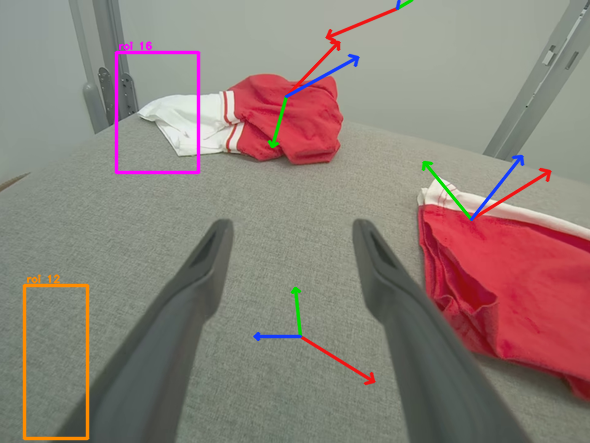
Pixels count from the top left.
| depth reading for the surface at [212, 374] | 16.7 cm. |
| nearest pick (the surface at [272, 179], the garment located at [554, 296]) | The garment located at [554, 296]. |
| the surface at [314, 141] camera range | 30.9 cm. |
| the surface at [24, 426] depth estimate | 13.8 cm. |
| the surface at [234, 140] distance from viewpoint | 31.0 cm. |
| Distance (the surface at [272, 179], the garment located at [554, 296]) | 23.4 cm. |
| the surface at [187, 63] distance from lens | 74.6 cm. |
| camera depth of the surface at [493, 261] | 22.8 cm. |
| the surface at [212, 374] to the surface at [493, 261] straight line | 21.1 cm. |
